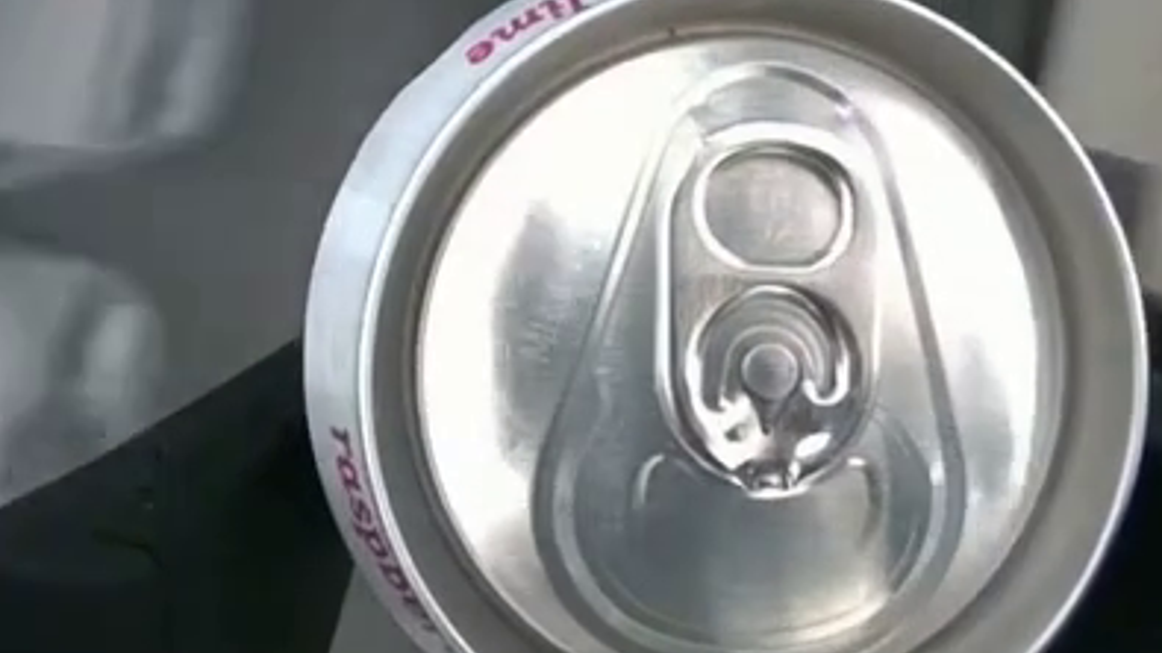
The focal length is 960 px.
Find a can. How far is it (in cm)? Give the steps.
Pixel: (725, 351)
Edge pixels: (307, 330), (1142, 339)
Apparent size = √((1142 − 307)² + (339 − 330)²) = 835 px
Real size ≈ 5.8 cm
Distance from the camera = focal length × real size ÷ apparent size = 960 × 5.8 ÷ 835 = 6.7 cm
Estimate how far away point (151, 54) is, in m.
0.27
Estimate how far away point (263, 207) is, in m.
0.27
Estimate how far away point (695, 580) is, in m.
0.06
